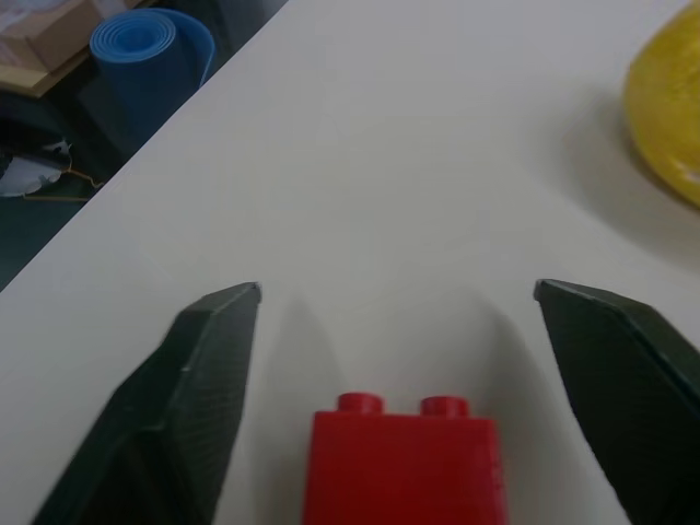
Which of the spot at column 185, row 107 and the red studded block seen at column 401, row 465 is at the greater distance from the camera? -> The spot at column 185, row 107.
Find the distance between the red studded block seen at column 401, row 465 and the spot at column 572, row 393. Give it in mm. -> 36 mm.
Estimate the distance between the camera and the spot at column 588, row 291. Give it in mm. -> 85 mm.
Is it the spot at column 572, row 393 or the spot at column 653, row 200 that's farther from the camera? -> The spot at column 653, row 200.
